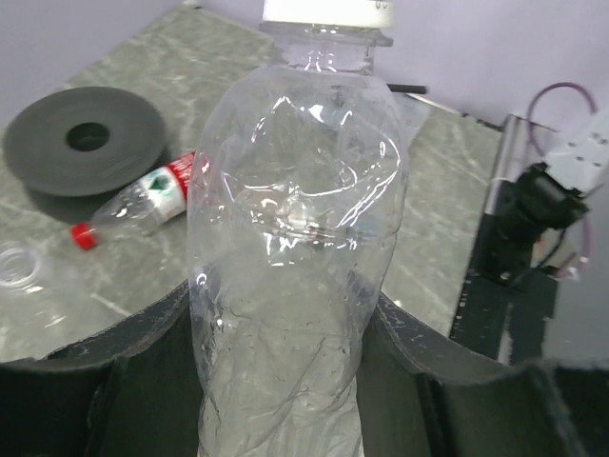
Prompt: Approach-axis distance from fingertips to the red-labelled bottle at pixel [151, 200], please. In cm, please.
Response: 27.2 centimeters

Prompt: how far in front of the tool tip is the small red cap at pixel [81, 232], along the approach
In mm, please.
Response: 231 millimeters

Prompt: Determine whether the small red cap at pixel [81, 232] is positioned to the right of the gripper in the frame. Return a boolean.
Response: false

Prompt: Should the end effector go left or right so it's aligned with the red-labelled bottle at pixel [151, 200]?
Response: left

